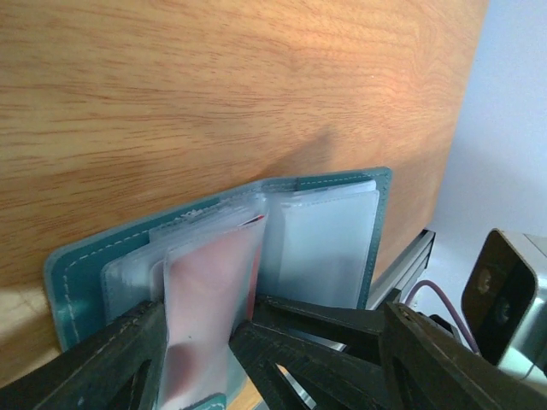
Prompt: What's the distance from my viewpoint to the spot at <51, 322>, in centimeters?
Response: 8.7 centimeters

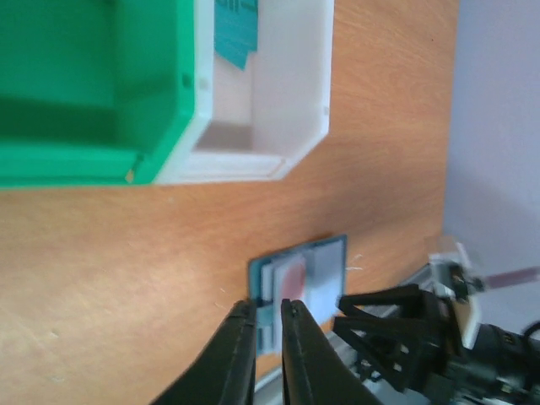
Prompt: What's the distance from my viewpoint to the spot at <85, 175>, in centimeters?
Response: 17.7 centimeters

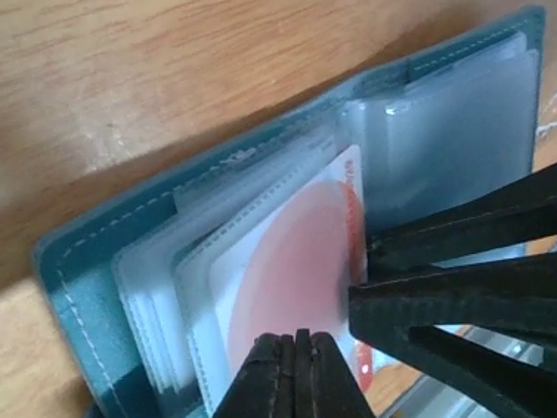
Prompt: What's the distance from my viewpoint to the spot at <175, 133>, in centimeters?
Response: 11.5 centimeters

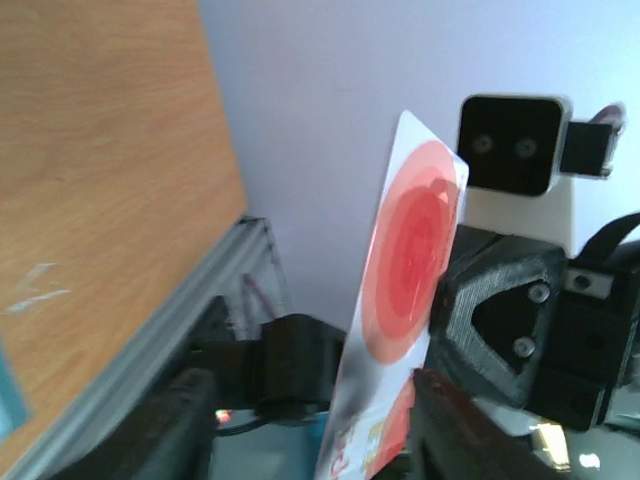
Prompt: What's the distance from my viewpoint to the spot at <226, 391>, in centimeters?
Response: 37.6 centimeters

